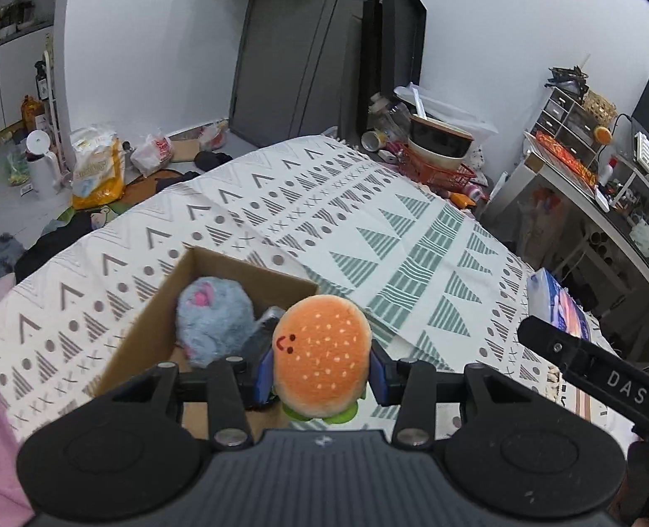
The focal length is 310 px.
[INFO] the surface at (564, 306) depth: 0.154 m
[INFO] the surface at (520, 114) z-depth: 0.808 m
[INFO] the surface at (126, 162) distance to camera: 1.129 m
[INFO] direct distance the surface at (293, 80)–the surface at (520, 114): 0.984 m
